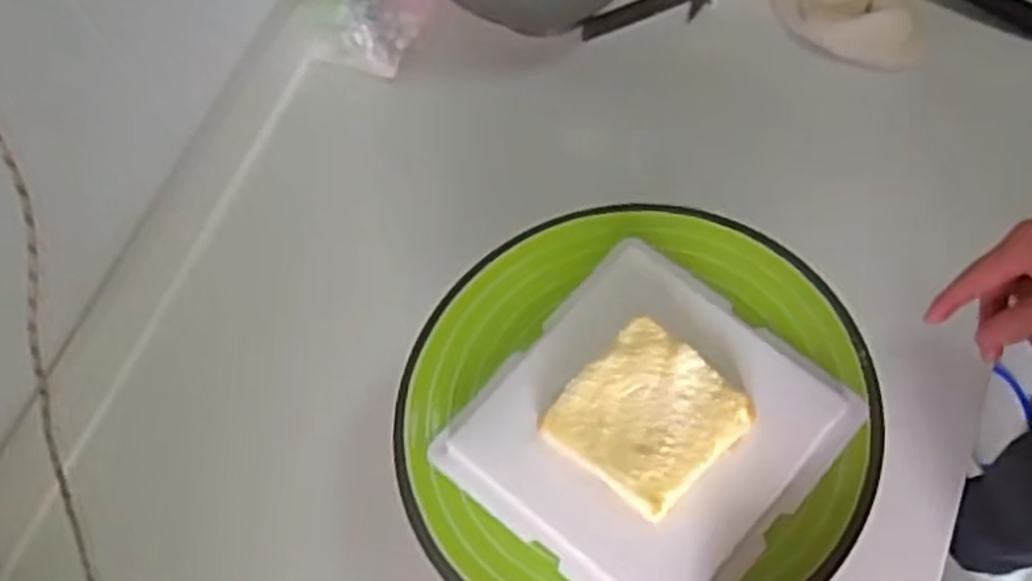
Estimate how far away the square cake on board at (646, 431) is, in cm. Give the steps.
Opposite edges: (587, 363), (708, 469)
True span ≈ 9.2 cm
Apparent span = √((708 - 587)² + (469 - 363)²) = 161 px
Focal length ≈ 910 px
Depth = focal length · true span / apparent span = 910 · 9.2 / 161 = 52.0 cm
